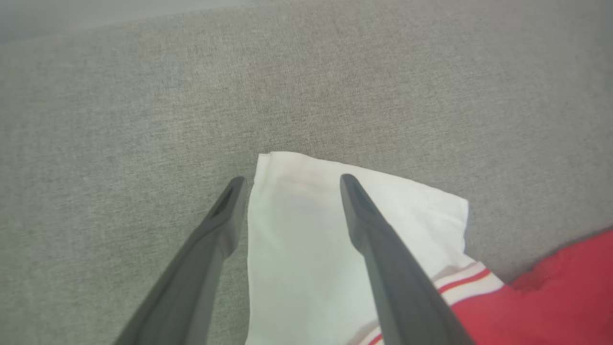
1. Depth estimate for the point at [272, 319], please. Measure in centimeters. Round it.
14 cm
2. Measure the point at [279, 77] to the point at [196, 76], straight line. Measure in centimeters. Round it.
6 cm
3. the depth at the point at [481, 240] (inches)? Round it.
6 in
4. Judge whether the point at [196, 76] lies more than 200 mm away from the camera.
no
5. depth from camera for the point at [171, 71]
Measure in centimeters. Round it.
16 cm
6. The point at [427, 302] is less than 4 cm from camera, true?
no
